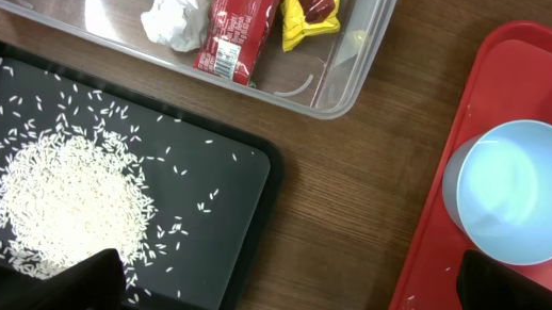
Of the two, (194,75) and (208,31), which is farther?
(208,31)

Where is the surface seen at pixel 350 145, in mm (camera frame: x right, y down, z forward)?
(67, -9, 311)

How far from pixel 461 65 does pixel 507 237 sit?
0.164 metres

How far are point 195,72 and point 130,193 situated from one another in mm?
134

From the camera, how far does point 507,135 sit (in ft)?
0.982

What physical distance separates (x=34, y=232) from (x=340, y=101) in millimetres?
271

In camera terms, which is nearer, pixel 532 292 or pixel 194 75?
pixel 532 292

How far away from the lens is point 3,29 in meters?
0.292

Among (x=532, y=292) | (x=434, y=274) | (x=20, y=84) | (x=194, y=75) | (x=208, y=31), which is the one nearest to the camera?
(x=532, y=292)

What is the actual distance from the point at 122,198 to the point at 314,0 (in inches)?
8.88

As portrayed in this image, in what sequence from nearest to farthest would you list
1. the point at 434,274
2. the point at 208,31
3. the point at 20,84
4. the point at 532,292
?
the point at 532,292, the point at 208,31, the point at 20,84, the point at 434,274

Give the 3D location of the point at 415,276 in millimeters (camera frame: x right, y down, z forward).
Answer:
(128, 112, 315)

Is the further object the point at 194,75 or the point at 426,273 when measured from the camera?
the point at 426,273

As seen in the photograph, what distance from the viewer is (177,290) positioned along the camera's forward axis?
303 mm

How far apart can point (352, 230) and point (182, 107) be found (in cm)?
18.6

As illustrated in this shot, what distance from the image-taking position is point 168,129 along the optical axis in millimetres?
298

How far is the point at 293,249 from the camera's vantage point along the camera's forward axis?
0.311 m

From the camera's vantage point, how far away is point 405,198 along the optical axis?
31.5 centimetres

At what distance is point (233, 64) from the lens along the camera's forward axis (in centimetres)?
27.3

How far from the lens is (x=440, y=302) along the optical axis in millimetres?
317

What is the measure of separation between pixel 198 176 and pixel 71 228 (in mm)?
112

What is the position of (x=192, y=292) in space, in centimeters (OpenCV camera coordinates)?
(-7.2, 11.8, 30.5)

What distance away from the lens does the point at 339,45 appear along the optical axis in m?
0.298
